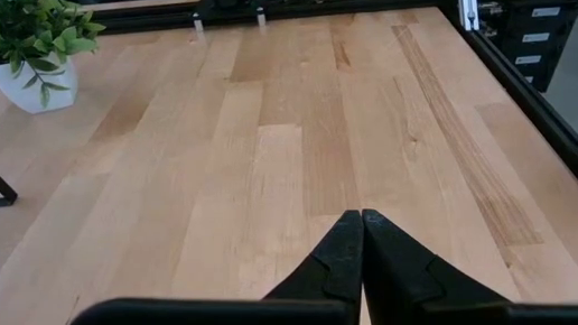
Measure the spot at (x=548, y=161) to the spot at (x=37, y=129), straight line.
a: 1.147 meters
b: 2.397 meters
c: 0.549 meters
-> c
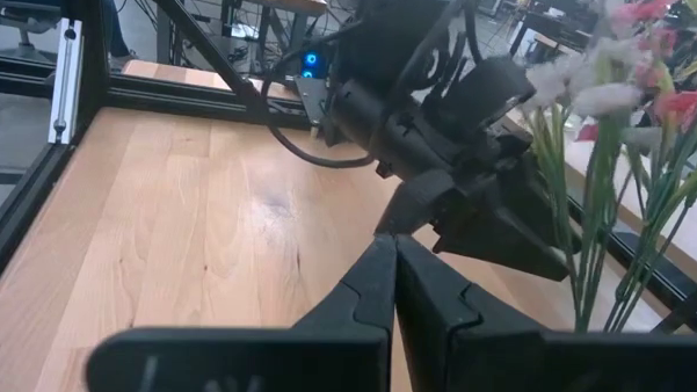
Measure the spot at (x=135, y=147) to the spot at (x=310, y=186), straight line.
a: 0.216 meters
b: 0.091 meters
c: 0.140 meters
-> a
